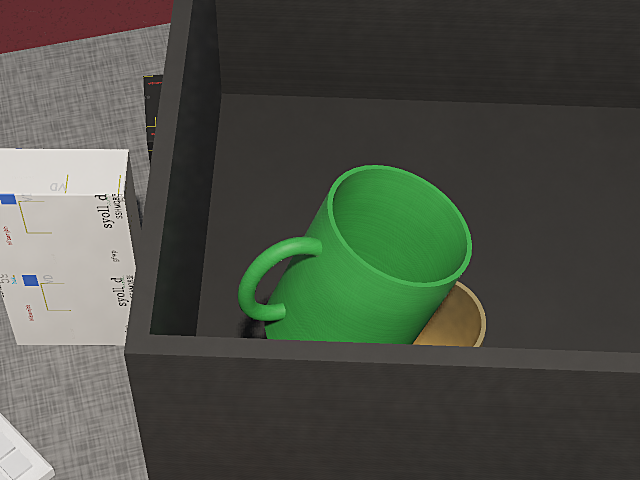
Is the mug at x=349, y=288 at less than 50 inches from the camera? Answer yes or no.
yes
Is the box at x=68, y=244 at less than 20 inches from the camera? Answer yes or no.
no
Is point x=442, y=56 at less than 20 inches from the camera? Answer yes or no.
no
Is point x=201, y=42 at less than 70 inches from the camera? Answer yes or no.
yes
